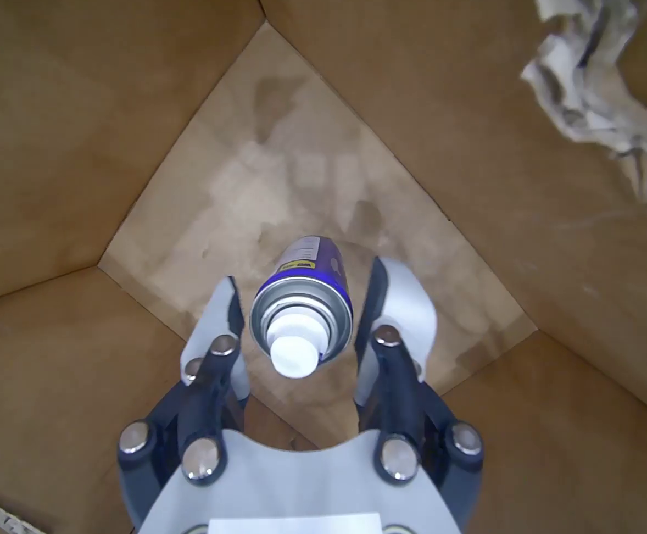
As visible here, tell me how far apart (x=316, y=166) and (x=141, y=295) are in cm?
17.0

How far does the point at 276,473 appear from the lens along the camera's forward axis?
2.12 inches

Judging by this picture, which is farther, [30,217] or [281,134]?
[281,134]

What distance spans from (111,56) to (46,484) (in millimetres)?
184

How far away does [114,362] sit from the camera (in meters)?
0.165

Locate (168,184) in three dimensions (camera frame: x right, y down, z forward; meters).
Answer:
(-0.111, -0.056, 0.181)

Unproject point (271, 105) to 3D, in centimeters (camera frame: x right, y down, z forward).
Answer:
(-3.4, -10.1, 16.4)

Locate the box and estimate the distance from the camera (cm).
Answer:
(79, 113), 9.8 cm

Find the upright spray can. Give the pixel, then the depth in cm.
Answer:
[301,311], 9.2 cm

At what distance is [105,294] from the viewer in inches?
7.50

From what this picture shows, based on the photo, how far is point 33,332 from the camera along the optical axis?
138 millimetres

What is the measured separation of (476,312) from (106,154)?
0.256 metres

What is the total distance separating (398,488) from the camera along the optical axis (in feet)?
0.179

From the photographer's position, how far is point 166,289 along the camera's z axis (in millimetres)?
204

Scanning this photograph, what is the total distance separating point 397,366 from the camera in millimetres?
75

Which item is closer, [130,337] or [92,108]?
[92,108]

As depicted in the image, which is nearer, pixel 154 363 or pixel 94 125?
pixel 94 125

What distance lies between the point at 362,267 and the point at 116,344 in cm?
17.9

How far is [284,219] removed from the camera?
18.6cm
